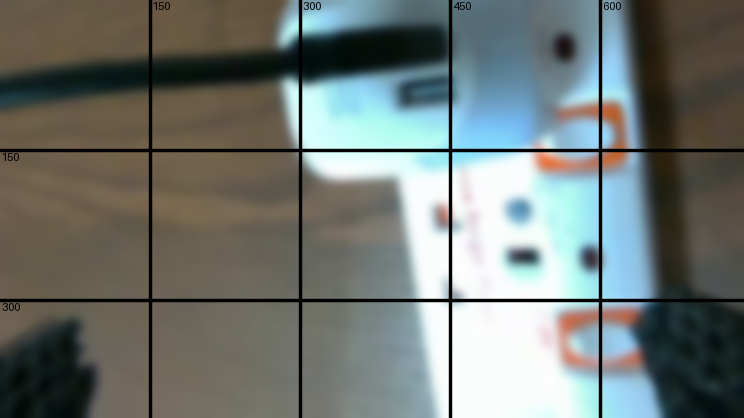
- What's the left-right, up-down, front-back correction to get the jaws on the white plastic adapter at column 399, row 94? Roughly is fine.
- right by 13 mm; up by 28 mm; forward by 50 mm
